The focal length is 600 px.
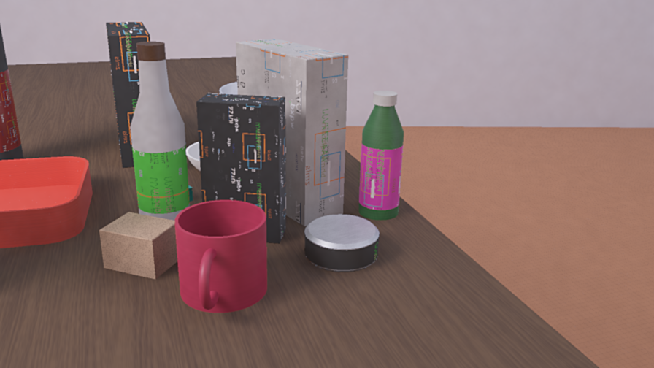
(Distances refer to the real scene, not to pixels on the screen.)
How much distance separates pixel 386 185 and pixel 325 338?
0.898 feet

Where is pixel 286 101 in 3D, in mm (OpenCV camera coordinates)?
(-50, -102, 735)

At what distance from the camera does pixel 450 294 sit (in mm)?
622

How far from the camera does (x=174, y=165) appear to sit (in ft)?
2.242

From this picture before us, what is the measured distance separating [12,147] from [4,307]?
39.4 centimetres

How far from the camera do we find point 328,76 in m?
0.714

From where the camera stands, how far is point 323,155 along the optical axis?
29.46 inches

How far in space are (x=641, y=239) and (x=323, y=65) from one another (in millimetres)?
2115

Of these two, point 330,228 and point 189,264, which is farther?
point 330,228

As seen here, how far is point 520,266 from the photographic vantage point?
2.150 m

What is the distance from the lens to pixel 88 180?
2.693 ft

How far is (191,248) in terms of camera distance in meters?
0.562

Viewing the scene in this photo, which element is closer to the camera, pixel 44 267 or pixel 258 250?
pixel 258 250

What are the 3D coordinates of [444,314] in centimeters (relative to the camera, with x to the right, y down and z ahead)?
(11.5, 12.8, 58.8)

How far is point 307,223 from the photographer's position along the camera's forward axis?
0.766m

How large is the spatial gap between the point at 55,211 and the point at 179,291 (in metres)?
0.201

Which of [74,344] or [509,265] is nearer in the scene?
[74,344]
